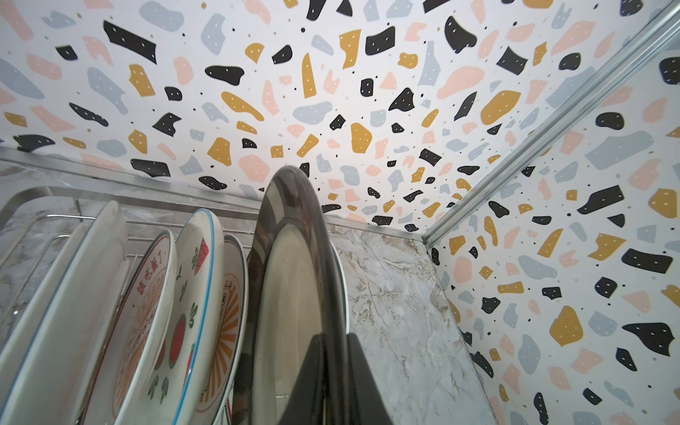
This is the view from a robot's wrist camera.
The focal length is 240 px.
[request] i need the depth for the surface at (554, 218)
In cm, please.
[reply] 45.5 cm
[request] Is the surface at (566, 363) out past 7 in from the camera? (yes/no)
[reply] yes
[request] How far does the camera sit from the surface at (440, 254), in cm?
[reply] 66.3 cm
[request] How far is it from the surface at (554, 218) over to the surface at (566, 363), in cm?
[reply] 23.7 cm
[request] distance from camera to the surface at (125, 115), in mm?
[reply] 362 mm
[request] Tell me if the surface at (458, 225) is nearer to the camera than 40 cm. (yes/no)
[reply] no
